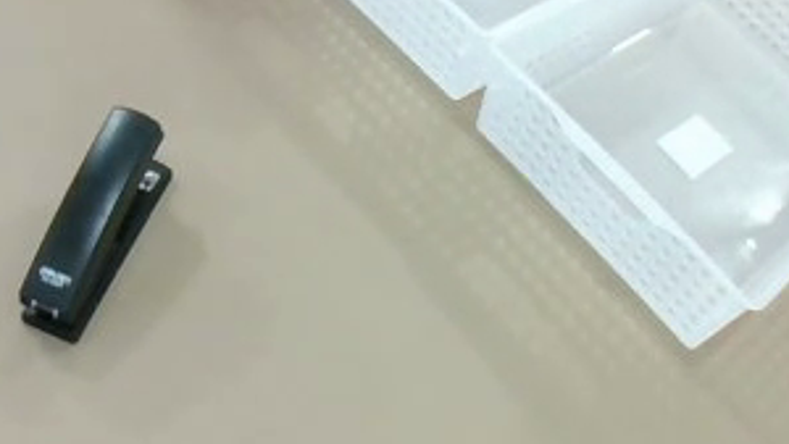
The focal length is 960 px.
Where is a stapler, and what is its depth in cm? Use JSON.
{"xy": [90, 224], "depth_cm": 46.0}
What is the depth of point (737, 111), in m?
0.636
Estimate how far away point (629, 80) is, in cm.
63.1
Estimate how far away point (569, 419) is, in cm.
50.1
